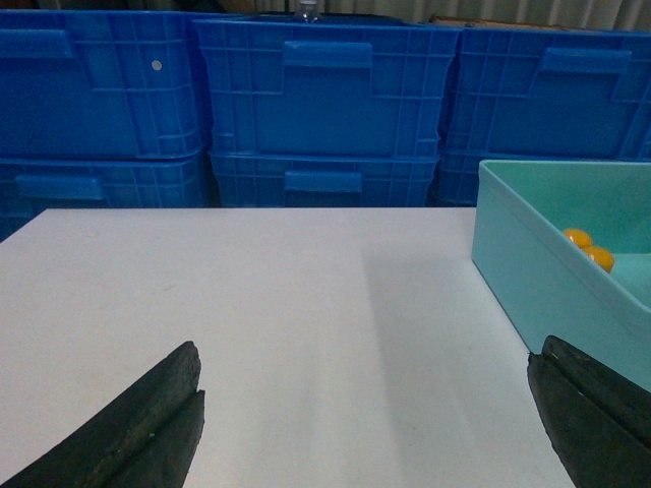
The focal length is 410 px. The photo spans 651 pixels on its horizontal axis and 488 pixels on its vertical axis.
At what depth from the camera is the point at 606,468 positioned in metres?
0.078

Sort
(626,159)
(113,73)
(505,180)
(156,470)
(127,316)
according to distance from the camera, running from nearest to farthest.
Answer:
(156,470) < (127,316) < (505,180) < (113,73) < (626,159)

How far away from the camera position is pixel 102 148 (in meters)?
0.492

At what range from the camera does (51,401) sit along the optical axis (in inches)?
10.49

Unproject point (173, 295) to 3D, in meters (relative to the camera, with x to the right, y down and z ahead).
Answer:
(-0.143, 0.036, 0.366)

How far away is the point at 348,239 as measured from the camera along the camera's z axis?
45.8 cm

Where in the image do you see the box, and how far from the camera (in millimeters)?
(529, 276), 302 millimeters

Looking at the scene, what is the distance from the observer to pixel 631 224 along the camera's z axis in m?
0.410

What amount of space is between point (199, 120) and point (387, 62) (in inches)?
9.42

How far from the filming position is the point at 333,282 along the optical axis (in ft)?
1.271

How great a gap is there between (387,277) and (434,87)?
0.262 m

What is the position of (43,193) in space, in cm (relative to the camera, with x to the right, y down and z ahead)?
(-35.9, -7.5, 50.7)

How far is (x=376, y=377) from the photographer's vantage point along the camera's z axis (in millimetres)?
288

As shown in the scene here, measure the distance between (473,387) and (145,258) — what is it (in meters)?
0.327

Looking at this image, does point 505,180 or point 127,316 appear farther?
point 505,180

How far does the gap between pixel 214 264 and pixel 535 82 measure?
1.499 ft

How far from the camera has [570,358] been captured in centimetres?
8.9

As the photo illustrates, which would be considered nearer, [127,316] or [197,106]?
[127,316]
